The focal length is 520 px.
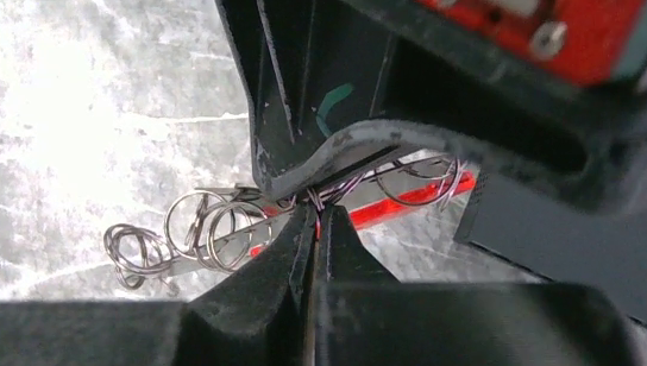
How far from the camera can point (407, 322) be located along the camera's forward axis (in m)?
0.033

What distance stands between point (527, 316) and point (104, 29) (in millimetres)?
337

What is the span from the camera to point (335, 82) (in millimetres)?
106

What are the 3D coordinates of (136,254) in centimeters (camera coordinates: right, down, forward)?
(-10.5, 4.0, 29.7)

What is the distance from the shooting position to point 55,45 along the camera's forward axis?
31.3 centimetres

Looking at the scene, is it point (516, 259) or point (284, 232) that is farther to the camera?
point (516, 259)

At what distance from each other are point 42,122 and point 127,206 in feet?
0.234

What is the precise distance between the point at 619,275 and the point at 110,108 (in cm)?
31.6

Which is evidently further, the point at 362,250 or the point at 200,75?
the point at 200,75

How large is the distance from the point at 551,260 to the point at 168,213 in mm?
222

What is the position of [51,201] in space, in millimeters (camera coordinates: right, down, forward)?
(-154, 10, 298)

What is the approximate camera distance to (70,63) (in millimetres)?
312

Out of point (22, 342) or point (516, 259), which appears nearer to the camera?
point (22, 342)

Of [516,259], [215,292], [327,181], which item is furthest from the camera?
[516,259]

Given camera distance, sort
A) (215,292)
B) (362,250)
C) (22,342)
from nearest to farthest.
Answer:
(22,342)
(215,292)
(362,250)

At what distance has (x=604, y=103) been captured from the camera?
0.041m

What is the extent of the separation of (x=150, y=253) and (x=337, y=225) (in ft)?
0.672

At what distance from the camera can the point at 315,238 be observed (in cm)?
11.7

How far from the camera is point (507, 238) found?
0.294 m

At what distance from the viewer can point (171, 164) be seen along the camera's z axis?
308 millimetres

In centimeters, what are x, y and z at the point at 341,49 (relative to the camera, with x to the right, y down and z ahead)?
(0.4, -2.7, 10.1)

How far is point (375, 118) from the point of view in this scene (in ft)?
0.265

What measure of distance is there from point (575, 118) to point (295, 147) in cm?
9.1
